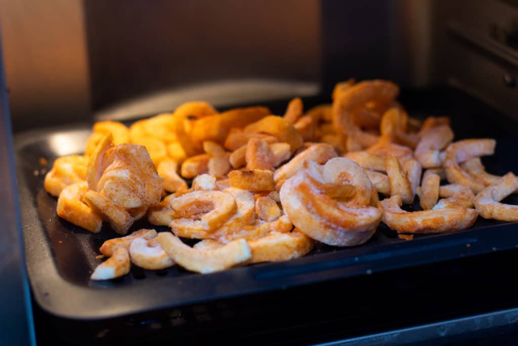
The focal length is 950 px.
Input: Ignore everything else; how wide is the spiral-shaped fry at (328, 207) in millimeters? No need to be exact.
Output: 52 mm.
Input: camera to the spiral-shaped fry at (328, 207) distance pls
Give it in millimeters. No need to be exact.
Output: 491 mm.
